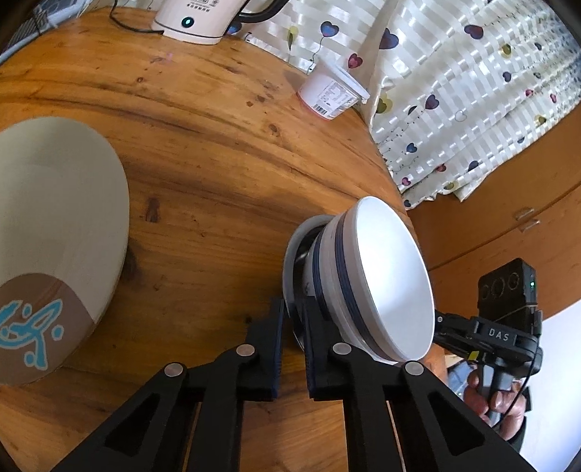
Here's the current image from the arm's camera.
distance camera to the small plate seen at (293, 256) (meters): 0.14
point (303, 103) z-depth (meters): 0.37
estimated depth of point (395, 190) (meters): 0.46
true distance the small plate seen at (293, 256) to point (184, 183) (meters): 0.10
depth diff point (184, 183) - point (305, 270) (meters): 0.03
point (468, 356) observed depth (meters): 0.18
point (250, 341) camera depth (meters): 0.09
